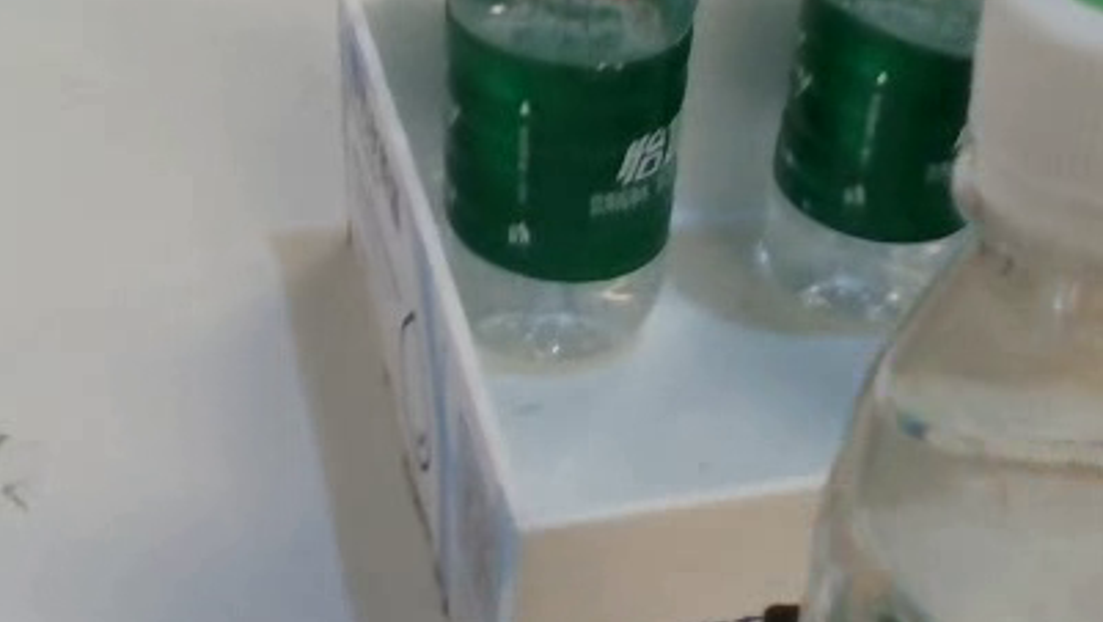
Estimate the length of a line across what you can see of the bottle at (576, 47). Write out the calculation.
True size ≈ 5.5 cm
Opposite edges: (449, 43), (688, 51)
Size in the image = √((688 - 449)² + (51 - 43)²) = 239 px
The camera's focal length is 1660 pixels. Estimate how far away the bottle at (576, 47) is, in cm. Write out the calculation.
Depth = focal length · true size / size in the image = 1660 · 5.5 / 239 = 38.2 cm
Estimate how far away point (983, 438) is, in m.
0.140
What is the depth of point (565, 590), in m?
0.306
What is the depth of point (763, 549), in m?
0.316
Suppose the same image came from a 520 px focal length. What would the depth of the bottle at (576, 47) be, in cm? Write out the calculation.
Depth = focal length · true size / size in the image = 520 · 5.5 / 239 = 12.0 cm
